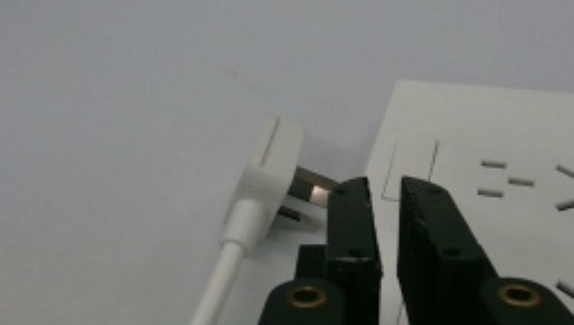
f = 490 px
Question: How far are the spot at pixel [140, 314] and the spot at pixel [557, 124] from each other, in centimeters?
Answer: 15.9 centimeters.

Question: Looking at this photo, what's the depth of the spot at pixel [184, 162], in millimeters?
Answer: 222 millimeters.

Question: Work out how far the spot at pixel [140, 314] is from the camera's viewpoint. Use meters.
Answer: 0.171 meters.

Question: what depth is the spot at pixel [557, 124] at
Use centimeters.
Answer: 16.2 centimeters.

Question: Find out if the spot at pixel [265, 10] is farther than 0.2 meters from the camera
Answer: Yep.

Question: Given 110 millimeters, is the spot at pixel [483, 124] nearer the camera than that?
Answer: Nope.

